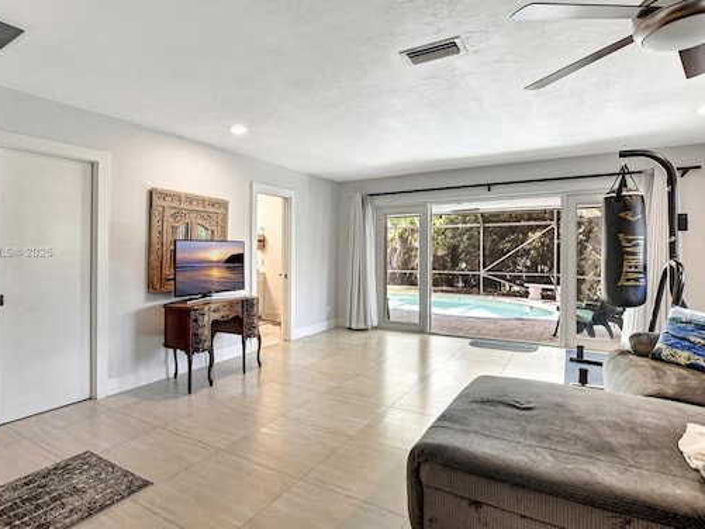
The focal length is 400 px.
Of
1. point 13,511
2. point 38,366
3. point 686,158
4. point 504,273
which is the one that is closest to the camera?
point 13,511

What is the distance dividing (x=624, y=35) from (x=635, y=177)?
10.8ft

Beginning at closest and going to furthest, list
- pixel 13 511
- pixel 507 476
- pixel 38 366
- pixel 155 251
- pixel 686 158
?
pixel 507 476
pixel 13 511
pixel 38 366
pixel 155 251
pixel 686 158

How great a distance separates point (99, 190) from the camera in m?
3.34

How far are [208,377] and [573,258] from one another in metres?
4.75

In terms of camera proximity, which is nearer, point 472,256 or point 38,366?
point 38,366

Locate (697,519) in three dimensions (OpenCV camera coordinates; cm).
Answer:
(98, 73, 126)

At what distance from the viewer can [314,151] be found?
4795 mm

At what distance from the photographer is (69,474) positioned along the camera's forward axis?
2.24 meters

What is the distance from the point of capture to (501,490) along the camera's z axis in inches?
58.1

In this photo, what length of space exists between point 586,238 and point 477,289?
206 inches

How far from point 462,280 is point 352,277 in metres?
5.00

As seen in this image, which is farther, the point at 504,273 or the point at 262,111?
the point at 504,273

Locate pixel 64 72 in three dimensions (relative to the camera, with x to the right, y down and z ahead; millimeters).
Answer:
(-1953, -1298, 2529)

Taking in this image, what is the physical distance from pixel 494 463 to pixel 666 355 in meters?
2.09

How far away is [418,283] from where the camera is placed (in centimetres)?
660

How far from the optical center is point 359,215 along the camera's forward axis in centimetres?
668

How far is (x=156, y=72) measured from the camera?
8.48 feet

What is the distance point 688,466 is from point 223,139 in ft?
14.0

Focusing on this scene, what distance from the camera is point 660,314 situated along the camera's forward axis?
4.76m

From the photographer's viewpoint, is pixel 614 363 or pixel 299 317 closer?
pixel 614 363

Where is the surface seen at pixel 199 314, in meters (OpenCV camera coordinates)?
(-1.46, 0.47, 3.70)

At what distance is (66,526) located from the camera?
1.83m
